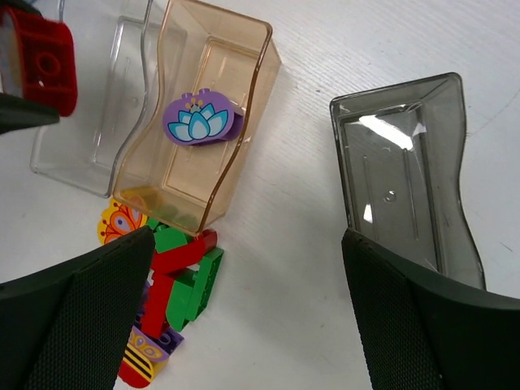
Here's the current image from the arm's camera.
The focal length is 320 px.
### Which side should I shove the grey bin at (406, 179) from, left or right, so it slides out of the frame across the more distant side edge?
right

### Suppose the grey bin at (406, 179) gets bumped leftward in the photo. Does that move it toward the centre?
yes

